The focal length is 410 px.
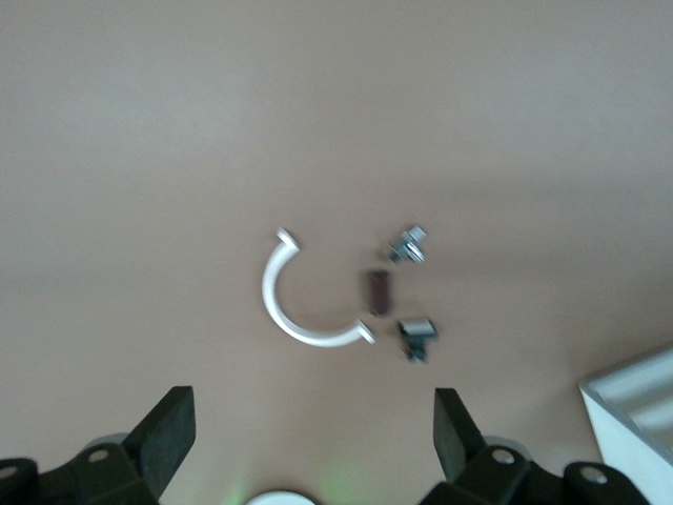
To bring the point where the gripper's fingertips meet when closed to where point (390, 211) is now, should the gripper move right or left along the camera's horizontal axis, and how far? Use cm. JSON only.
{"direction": "right", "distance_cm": 8.0}

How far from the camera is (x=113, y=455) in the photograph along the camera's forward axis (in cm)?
10.6

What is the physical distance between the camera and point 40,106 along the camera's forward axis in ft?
1.660

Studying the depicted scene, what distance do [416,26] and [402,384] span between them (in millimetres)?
500

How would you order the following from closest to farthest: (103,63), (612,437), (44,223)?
1. (103,63)
2. (44,223)
3. (612,437)

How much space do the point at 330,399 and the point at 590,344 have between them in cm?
41.3

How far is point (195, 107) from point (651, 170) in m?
0.623

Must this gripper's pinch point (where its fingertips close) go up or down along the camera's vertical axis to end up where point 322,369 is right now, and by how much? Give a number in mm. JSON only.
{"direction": "down", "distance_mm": 109}

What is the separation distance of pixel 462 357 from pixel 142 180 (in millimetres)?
523

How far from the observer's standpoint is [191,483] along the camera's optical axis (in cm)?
66.2

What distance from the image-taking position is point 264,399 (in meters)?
0.627

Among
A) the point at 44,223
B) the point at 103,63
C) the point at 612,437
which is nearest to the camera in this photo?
the point at 103,63

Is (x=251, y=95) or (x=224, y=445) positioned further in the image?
(x=224, y=445)

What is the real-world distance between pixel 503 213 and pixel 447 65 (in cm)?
21.0

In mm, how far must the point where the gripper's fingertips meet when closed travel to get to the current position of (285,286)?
423

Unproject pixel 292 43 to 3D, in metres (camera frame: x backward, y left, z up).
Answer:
(-0.501, 0.058, 0.264)

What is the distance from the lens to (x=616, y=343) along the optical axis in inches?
24.82

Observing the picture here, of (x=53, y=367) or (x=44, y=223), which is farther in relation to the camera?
(x=53, y=367)

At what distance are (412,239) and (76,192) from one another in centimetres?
45.3

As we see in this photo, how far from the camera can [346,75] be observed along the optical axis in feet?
1.682

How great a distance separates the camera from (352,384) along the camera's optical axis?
62.7cm

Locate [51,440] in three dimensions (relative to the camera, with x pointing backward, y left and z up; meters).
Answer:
(-0.631, 0.451, -0.286)

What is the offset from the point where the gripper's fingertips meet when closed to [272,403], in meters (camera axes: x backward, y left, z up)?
(-0.466, 0.093, -0.165)

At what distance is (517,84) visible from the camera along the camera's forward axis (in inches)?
20.64

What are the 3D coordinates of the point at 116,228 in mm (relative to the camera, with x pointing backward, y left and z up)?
(-550, 304, 38)

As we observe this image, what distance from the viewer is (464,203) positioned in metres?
0.562
